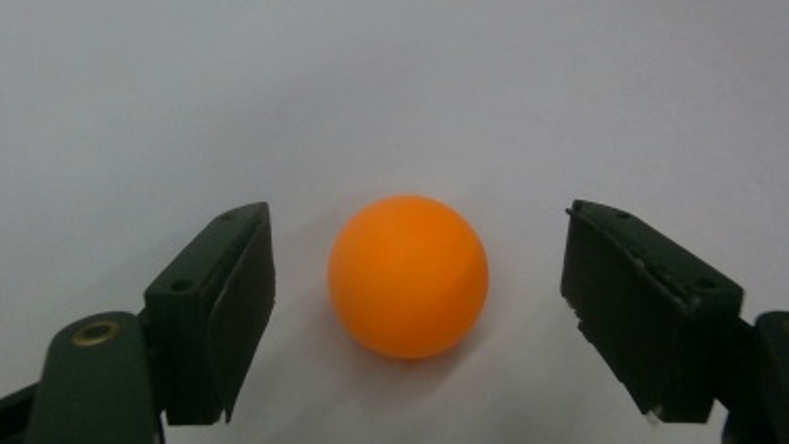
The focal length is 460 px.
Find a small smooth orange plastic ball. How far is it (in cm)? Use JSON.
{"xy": [407, 266], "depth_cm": 10.1}
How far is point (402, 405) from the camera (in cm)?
11.8
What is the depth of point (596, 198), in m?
0.155
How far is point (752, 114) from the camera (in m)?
0.181
